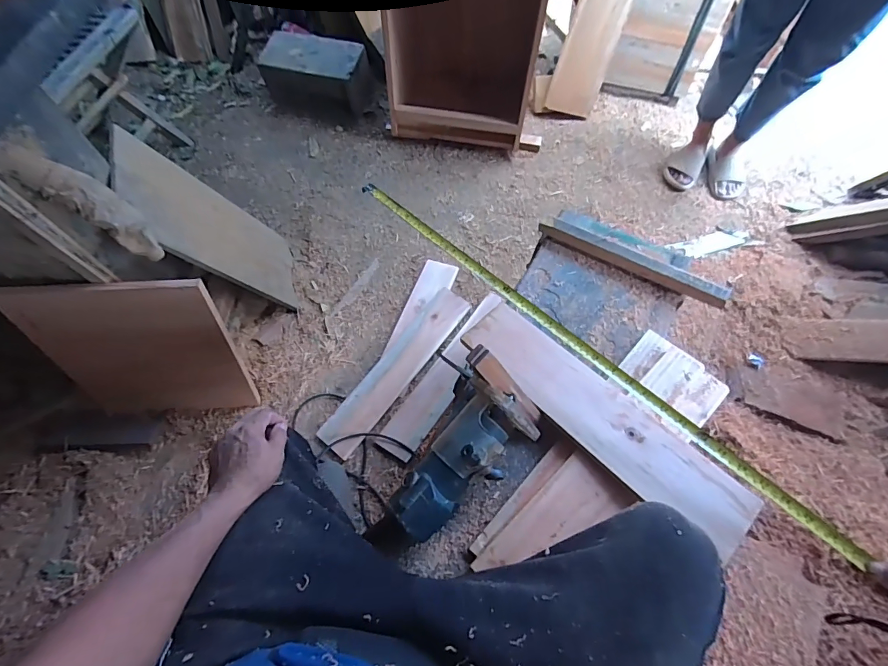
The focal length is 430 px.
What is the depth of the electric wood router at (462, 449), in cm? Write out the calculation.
Edge pixels: (497, 359), (388, 554)
Physical size ≈ 29.1 cm
Apparent size = √((497 - 388)² + (554 - 359)²) = 223 px
Depth = focal length · physical size / apparent size = 430 · 29.1 / 223 = 56.1 cm
